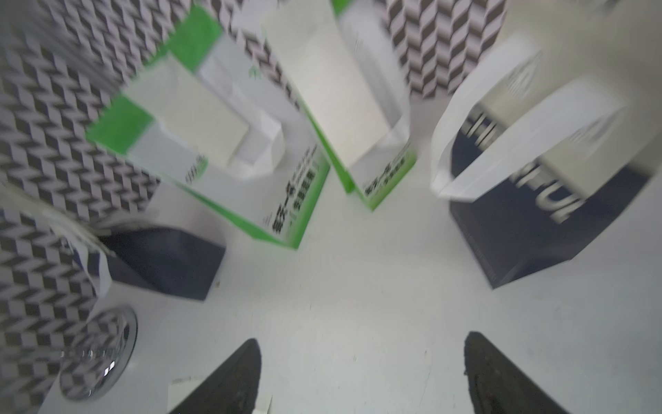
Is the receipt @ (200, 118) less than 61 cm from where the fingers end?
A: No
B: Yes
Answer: B
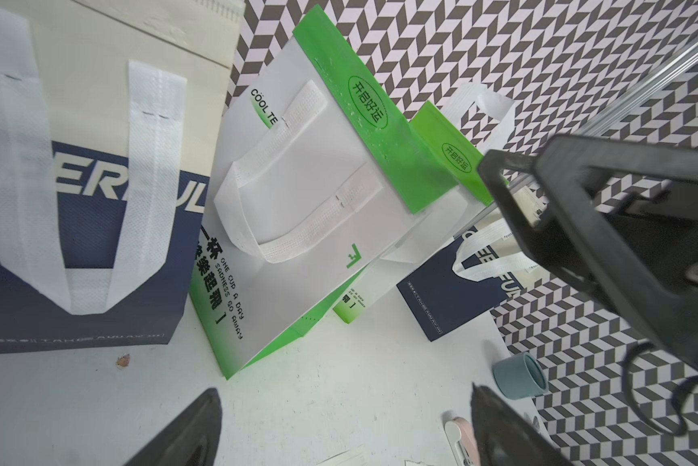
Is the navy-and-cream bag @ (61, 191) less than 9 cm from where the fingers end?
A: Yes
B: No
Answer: B
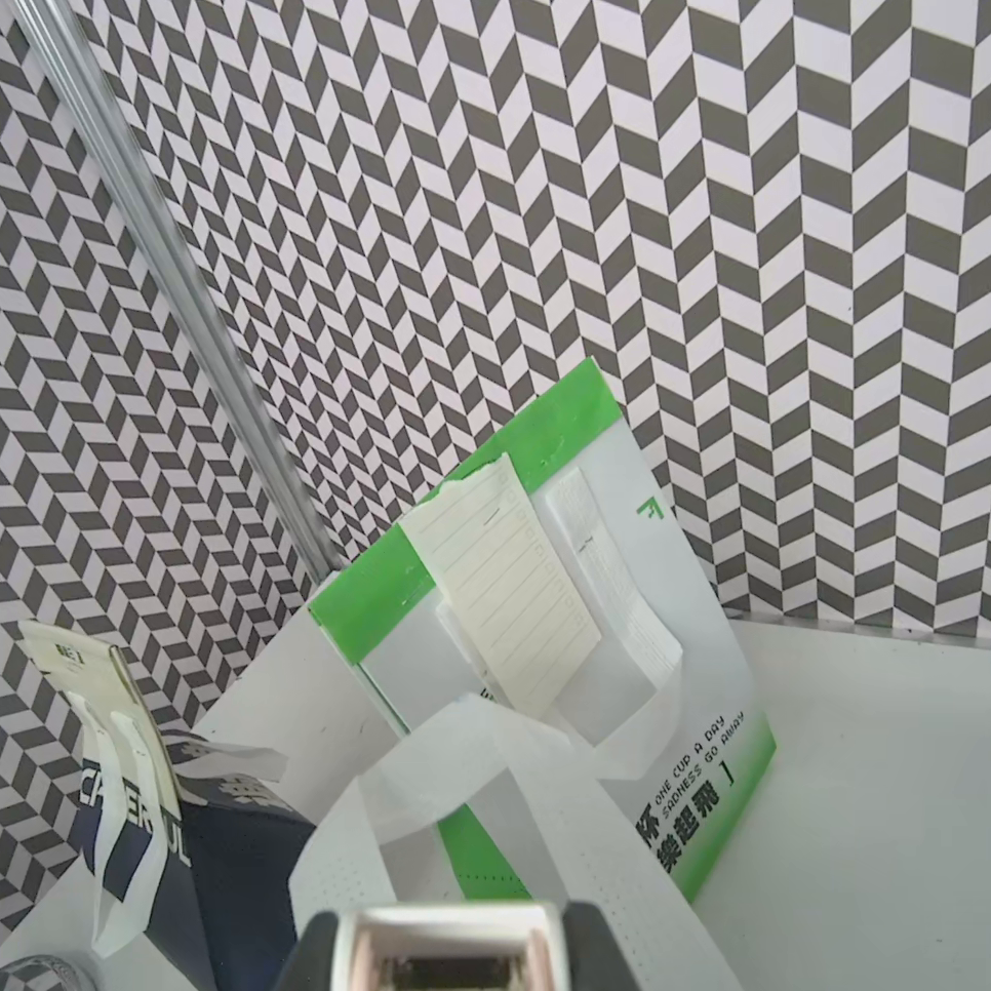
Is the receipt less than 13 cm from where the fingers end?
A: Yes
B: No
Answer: B
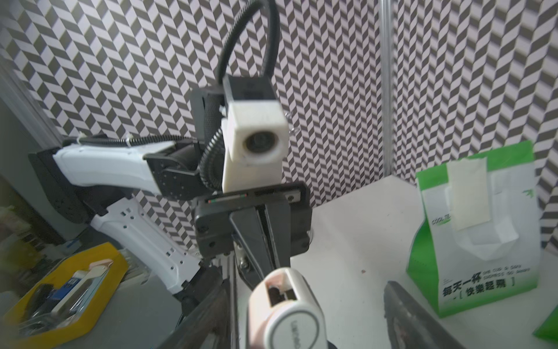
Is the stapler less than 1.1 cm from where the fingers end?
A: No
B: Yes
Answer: A
